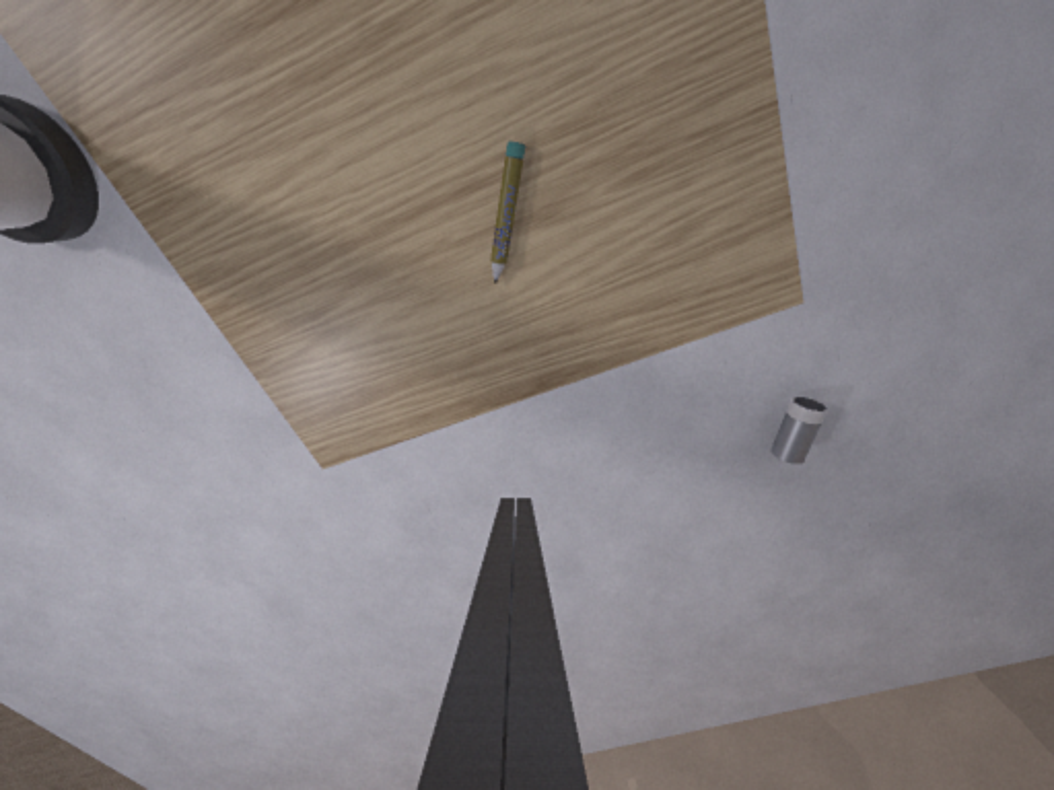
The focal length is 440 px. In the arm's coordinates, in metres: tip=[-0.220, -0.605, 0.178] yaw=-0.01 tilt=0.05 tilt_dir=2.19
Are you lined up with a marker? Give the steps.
Marker: pixel (507, 206)
Going straight down, the gripper lands at: (531, 316)
Offset right in the image ≈ -0.015 m
Offset up in the image ≈ 0.079 m
Image right, in the arm's axes = (cos(yaw), sin(yaw)) = (cos(-0.01), sin(-0.01)) = (1.000, -0.010)
Image up, in the arm's axes = (-sin(yaw), cos(yaw)) = (0.010, 1.000)
Move = offset right × image right + offset up × image up = -0.015 × (1.000, -0.010) + 0.079 × (0.010, 1.000) = (-0.014, 0.079) m
Target = tip + move = (-0.220, -0.605) + (-0.014, 0.079) = (-0.234, -0.526) m
Distance to move = √((-0.014)² + 0.079²) = 0.080 m
Lined up (within 0.02 m)? 0.080 ≥ 0.02, so no
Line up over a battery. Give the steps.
Battery: pixel (797, 431)
Going straight down, the gripper lands at: (531, 316)
Offset right in the image ≈ 0.211 m
Offset up in the image ≈ -0.090 m
Image right, in the arm's axes = (cos(yaw), sin(yaw)) = (cos(-0.01), sin(-0.01)) = (1.000, -0.010)
Image up, in the arm's axes = (-sin(yaw), cos(yaw)) = (0.010, 1.000)
Move = offset right × image right + offset up × image up = 0.211 × (1.000, -0.010) + (-0.090) × (0.010, 1.000) = (0.210, -0.092) m
Target = tip + move = (-0.220, -0.605) + (0.210, -0.092) = (-0.010, -0.697) m
Distance to move = √(0.210² + (-0.092)²) = 0.229 m
Lined up before the move (within 0.02 m)? 0.229 ≥ 0.02, so no
